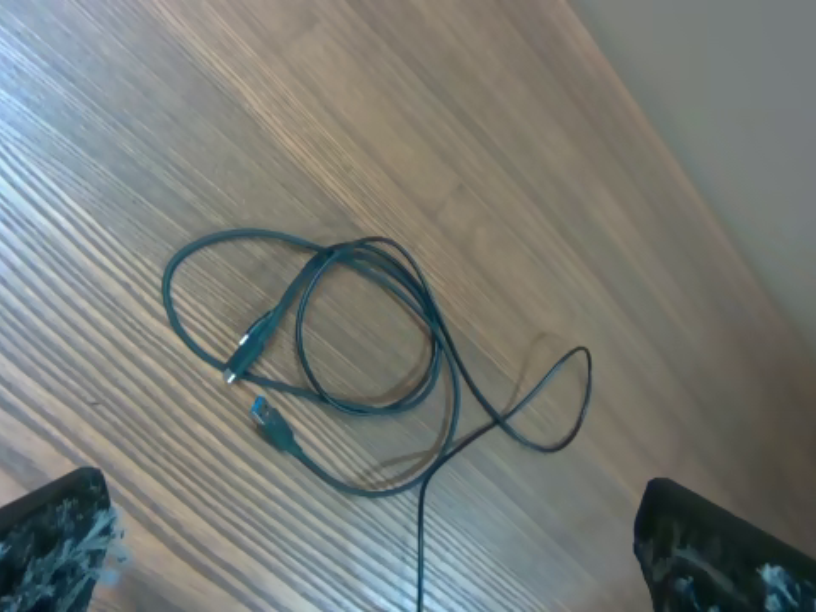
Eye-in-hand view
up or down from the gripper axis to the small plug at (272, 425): Down
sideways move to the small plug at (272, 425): Left by 67 millimetres
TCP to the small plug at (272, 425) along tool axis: 202 millimetres
